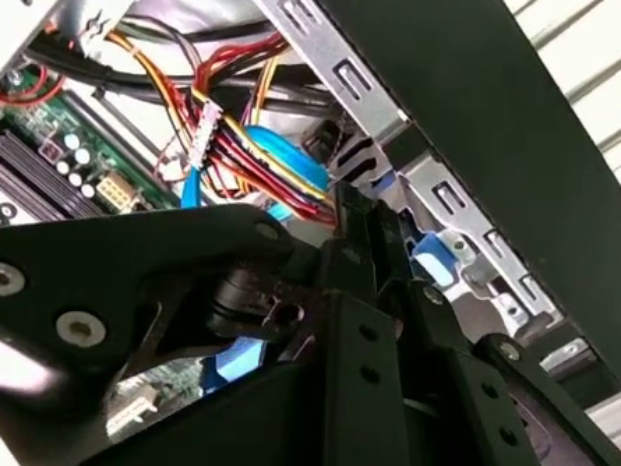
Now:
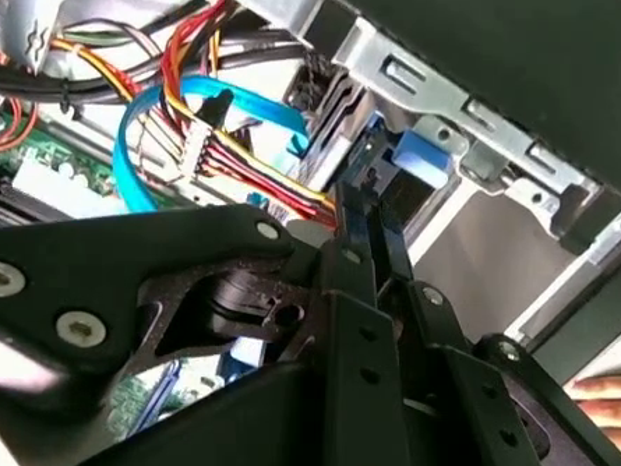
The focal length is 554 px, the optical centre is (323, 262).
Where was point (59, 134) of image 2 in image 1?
[72, 105]
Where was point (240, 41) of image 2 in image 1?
[287, 90]
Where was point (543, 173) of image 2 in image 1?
[526, 297]
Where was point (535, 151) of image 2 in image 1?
[526, 280]
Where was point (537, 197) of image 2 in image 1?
[513, 310]
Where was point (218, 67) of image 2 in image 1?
[262, 106]
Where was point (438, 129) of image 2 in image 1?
[457, 240]
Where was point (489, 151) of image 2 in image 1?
[488, 265]
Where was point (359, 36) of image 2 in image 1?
[425, 160]
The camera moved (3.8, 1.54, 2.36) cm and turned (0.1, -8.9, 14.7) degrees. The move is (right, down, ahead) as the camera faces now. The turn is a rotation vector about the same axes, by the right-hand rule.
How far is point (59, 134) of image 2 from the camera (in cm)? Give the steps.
Same point in image 1: (72, 105)
Lens distortion: small
Without the rotation = (72, 105) rotated by (-0.1, 8.9, -14.7) degrees = (140, 169)
Parallax in x = 140 - 59 = 81 px
Pixels from centre = 140 - 323 = -183 px
Depth = (focal length * move right - pixels from centre * move ahead) / parallax = (554 * 3.8 - (-183) * 2.36) / 81 = (2105.2 - (-431.88)) / 81 = 2537.08 / 81 = 31.3 cm
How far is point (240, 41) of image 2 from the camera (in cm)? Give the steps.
Same point in image 1: (287, 90)
Lens distortion: small
Without the rotation = (287, 90) rotated by (-0.1, 8.9, -14.7) degrees = (330, 95)
Parallax in x = 330 - 240 = 90 px
Pixels from centre = 330 - 323 = 7 px
Depth = (focal length * move right - pixels from centre * move ahead) / parallax = (554 * 3.8 - 7 * 2.36) / 90 = (2105.2 - 16.52) / 90 = 2088.68 / 90 = 23.2 cm
